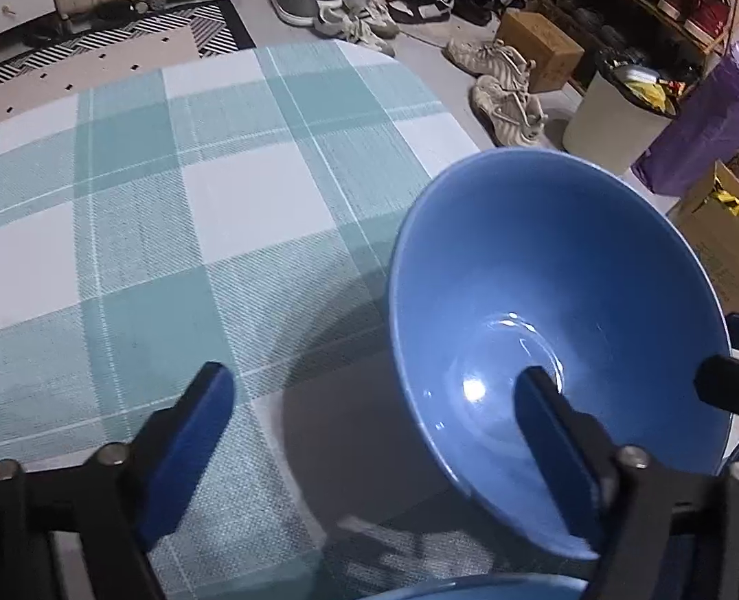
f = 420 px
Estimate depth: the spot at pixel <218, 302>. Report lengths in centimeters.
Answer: 22.2 cm.
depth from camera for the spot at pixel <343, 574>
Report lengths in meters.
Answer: 0.175 m.
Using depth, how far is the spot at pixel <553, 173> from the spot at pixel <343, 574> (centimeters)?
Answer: 22.3 cm.
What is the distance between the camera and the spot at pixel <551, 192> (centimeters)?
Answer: 19.2 cm.
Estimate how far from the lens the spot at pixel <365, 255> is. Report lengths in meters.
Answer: 0.254 m.
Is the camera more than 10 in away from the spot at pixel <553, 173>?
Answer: No.
